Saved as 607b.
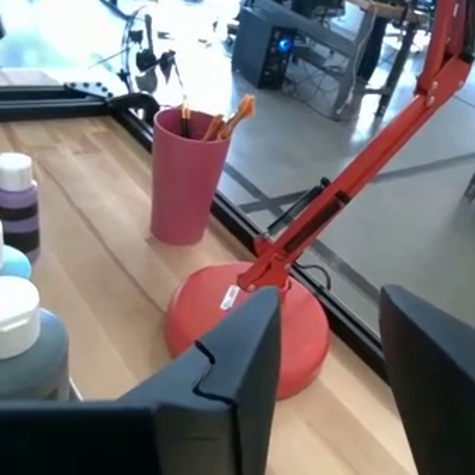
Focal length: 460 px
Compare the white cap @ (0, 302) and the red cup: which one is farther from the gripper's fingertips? the red cup
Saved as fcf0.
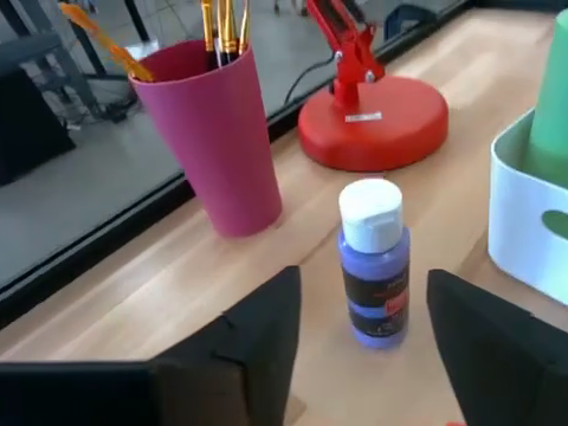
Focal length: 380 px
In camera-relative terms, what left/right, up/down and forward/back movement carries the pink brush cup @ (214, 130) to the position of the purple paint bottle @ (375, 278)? 91 mm to the right, then 80 mm down, then 63 mm back
